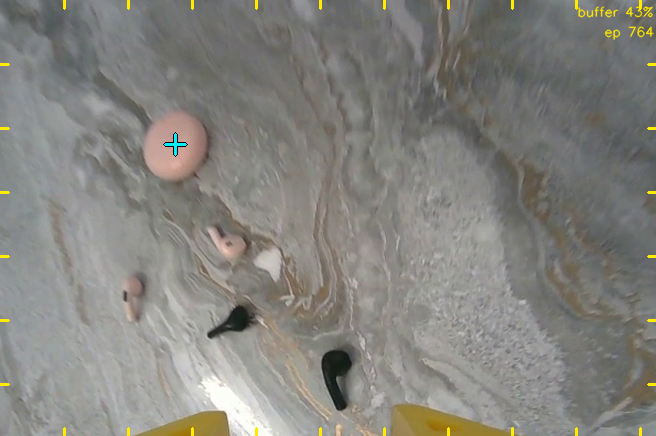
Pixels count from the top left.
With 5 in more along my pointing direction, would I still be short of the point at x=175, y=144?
Yes.
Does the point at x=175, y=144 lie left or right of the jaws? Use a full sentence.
The point at x=175, y=144 lies to the gripper's left.
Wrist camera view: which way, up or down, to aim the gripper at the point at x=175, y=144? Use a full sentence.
To point straight at the point at x=175, y=144, the robot's hand shifts in its camera picture up.
